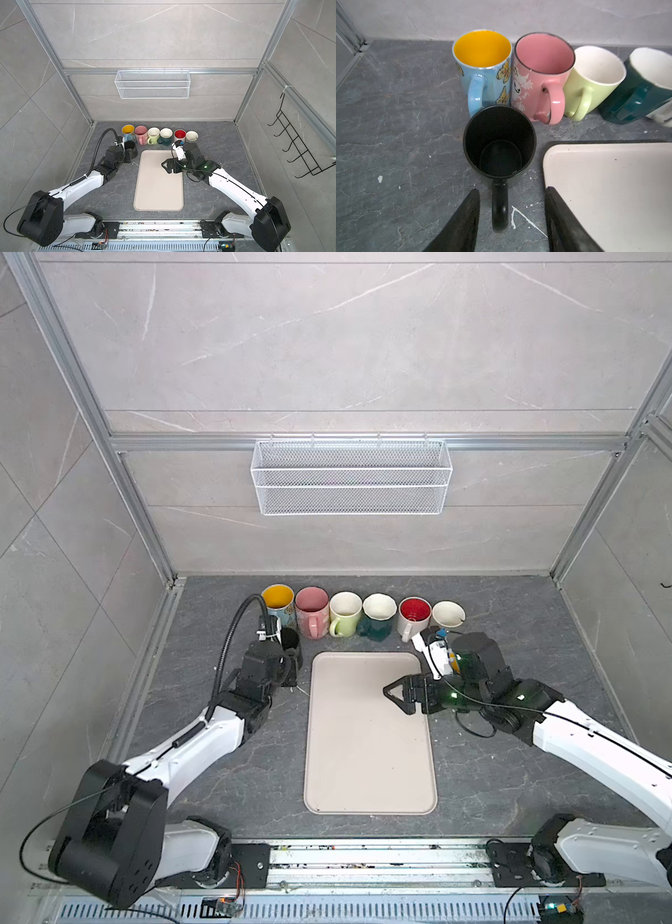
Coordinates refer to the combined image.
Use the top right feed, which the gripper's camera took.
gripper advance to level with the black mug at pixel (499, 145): 0.137 meters
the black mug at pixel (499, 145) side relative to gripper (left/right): Left
